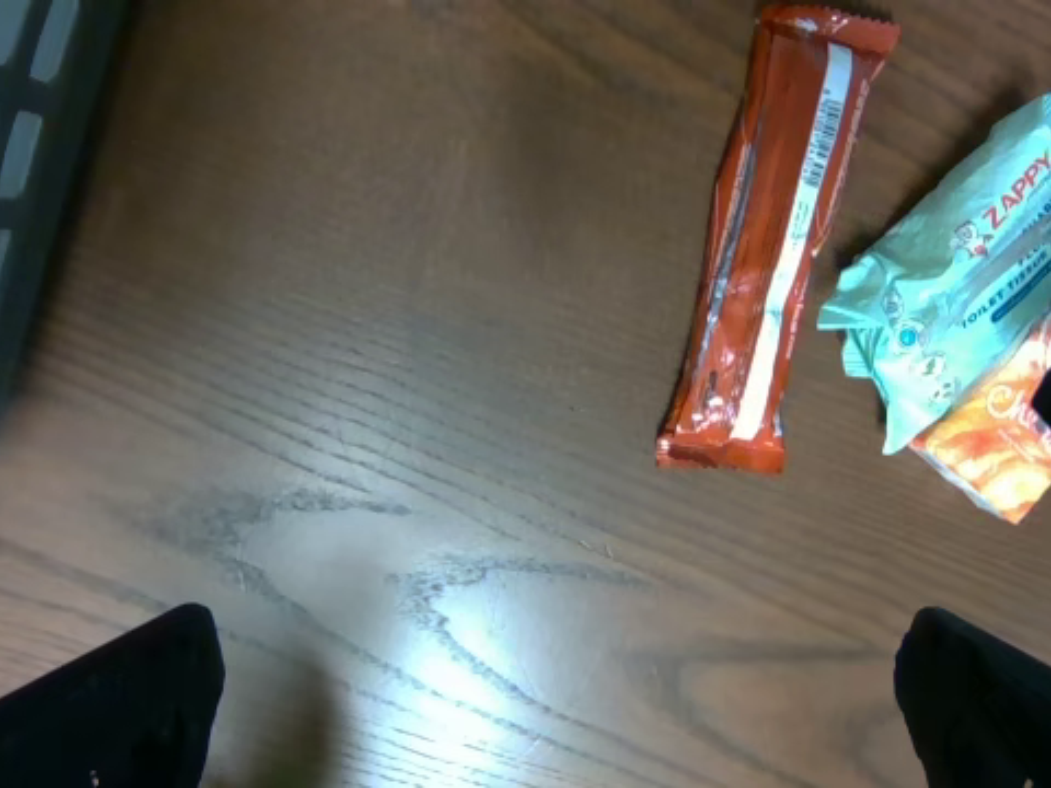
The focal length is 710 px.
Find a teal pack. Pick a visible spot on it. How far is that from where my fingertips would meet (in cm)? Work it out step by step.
Where the fingertips would meet: pixel (550, 647), depth ≈ 9.5 cm
Teal pack: pixel (1017, 230), depth ≈ 25.2 cm
Ahead = object depth - fingertip depth = 25.2 - 9.5 = 15.7 cm
Right of the fingertips ≈ 16.6 cm
Down from the fingertips ≈ -9.3 cm
Total distance = √(ahead² + right² + down²) = √(15.7² + 16.6² + (-9.3)²) = 24.7 cm
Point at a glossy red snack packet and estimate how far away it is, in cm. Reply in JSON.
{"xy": [822, 47], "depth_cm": 25.3}
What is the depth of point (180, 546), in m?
0.286
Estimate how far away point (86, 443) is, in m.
0.276
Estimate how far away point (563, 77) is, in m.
0.265
